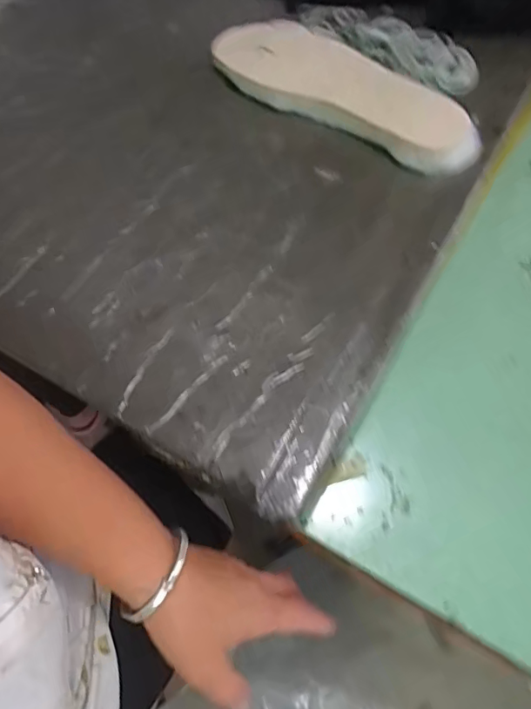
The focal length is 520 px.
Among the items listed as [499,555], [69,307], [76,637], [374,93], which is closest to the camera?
[76,637]

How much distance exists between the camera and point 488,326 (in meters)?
0.442

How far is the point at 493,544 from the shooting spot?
37.0 cm

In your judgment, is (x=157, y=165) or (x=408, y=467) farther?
(x=157, y=165)

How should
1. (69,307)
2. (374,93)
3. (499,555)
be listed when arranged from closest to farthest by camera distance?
(499,555) < (69,307) < (374,93)

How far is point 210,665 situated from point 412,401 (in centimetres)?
23.6

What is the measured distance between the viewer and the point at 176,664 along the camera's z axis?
12.27 inches

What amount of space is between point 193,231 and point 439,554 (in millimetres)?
317

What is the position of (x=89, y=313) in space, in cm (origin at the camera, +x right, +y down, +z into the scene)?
(-13.9, -3.3, 40.9)

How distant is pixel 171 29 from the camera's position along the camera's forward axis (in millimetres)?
565

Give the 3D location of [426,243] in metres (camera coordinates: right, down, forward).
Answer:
(0.130, -0.090, 0.420)

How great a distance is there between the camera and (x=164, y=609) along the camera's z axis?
300 mm

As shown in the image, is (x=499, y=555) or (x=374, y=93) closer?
(x=499, y=555)

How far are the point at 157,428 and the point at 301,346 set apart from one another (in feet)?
0.394

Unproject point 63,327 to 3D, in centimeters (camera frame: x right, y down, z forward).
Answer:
(-15.8, -2.1, 40.3)

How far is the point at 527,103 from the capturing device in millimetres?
525

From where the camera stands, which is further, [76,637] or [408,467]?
[408,467]

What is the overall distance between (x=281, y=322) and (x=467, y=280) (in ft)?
0.582

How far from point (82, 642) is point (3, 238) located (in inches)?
13.10

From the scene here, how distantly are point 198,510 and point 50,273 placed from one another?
0.252 meters

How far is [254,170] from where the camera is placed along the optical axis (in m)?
0.476

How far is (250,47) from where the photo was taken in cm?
53.8

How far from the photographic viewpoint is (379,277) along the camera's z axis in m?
0.409
